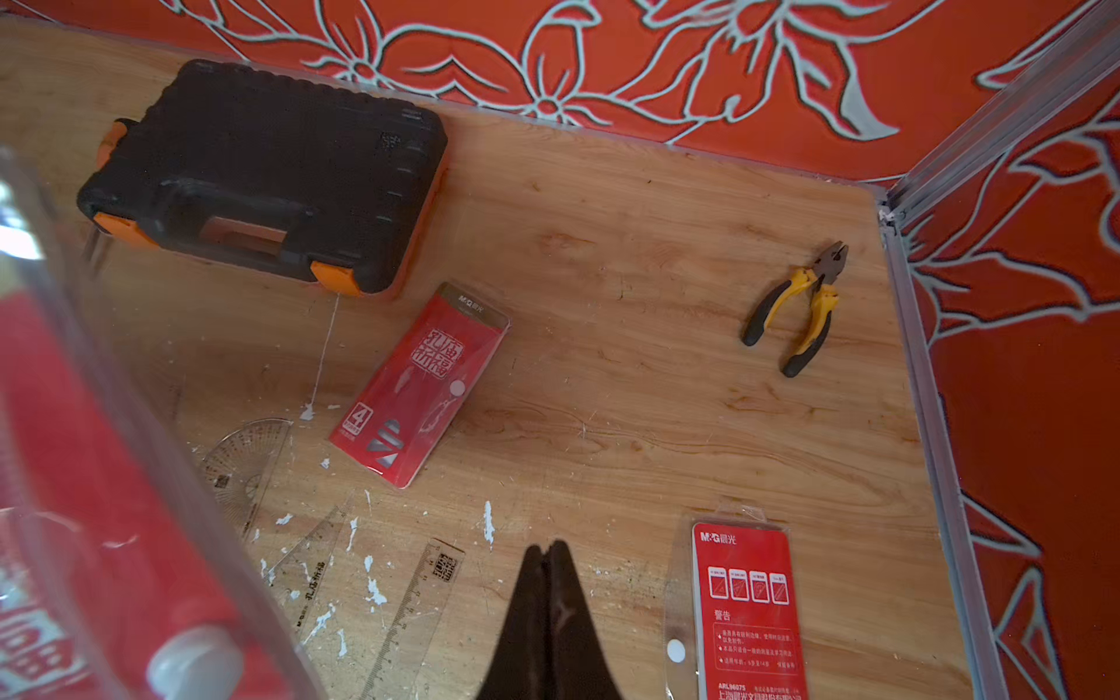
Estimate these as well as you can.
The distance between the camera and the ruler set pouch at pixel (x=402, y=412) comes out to 12.8 inches.
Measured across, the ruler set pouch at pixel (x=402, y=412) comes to 3.0 inches.
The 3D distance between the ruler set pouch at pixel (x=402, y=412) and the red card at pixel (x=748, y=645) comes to 12.1 inches.
